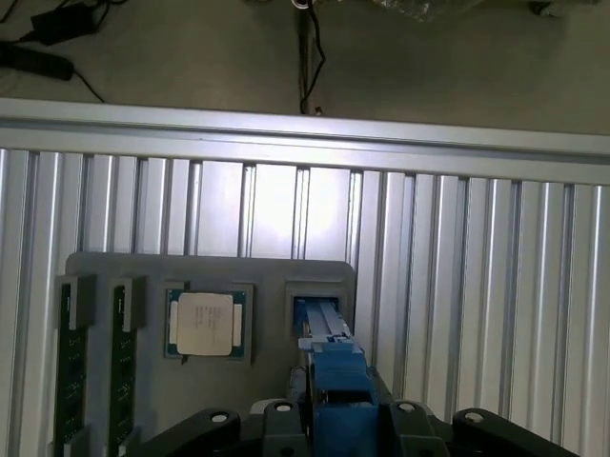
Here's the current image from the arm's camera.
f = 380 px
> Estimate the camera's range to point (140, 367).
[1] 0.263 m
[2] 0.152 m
1
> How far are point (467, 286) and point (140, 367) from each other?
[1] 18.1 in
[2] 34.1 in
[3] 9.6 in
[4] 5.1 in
3
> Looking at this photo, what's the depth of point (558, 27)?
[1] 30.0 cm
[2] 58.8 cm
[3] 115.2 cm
3
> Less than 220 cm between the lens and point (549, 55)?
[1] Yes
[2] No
1
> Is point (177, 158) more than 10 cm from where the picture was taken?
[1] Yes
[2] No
1
